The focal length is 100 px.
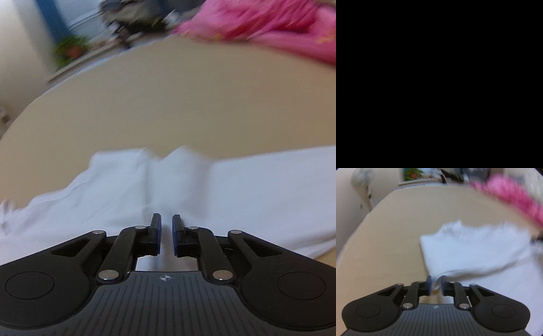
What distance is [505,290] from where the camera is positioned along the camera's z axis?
164 mm

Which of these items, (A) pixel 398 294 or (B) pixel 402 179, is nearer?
(A) pixel 398 294

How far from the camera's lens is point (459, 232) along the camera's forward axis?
0.883 feet

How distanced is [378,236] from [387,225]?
0.072m

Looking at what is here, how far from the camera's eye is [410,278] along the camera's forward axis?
20.3 cm

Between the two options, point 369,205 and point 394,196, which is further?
point 369,205

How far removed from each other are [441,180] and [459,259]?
1.892 m

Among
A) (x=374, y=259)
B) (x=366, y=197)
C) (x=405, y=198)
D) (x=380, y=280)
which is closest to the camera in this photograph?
(x=380, y=280)

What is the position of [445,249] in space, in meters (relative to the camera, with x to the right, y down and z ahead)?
(0.020, -0.013, 0.229)

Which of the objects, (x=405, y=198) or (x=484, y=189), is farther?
(x=484, y=189)

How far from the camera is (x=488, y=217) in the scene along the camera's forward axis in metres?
0.392

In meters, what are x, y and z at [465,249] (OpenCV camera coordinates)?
(0.068, -0.011, 0.229)

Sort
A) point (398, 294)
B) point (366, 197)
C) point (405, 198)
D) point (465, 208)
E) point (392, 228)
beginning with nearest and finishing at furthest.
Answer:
point (398, 294) < point (392, 228) < point (465, 208) < point (405, 198) < point (366, 197)

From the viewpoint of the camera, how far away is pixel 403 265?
0.226m

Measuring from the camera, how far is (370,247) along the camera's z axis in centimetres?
27.4

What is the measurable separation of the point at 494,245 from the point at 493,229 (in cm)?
9.6

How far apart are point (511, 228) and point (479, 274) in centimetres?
28.2

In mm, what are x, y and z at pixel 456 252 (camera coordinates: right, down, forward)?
(44, -4, 221)

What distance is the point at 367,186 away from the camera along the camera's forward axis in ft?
3.413

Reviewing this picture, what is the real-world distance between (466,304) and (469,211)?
1.515 ft

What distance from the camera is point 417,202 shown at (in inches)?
20.28

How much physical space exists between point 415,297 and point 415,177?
2.246 meters

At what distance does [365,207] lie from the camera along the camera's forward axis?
1.340 m
